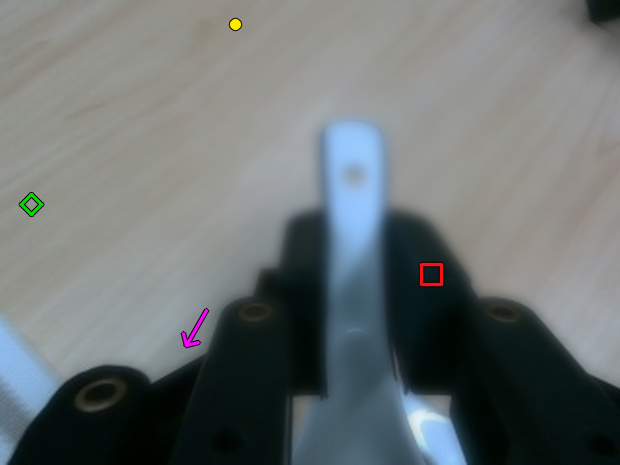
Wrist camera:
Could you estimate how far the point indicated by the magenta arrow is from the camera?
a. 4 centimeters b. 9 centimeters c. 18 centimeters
c
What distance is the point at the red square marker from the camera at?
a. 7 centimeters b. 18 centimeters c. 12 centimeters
a
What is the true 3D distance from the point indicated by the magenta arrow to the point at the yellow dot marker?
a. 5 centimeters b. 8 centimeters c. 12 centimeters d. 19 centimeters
d
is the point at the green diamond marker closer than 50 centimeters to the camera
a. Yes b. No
a
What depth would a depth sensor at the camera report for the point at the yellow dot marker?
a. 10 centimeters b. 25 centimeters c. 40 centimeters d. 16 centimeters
b
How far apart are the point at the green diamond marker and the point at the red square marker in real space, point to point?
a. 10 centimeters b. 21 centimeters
b
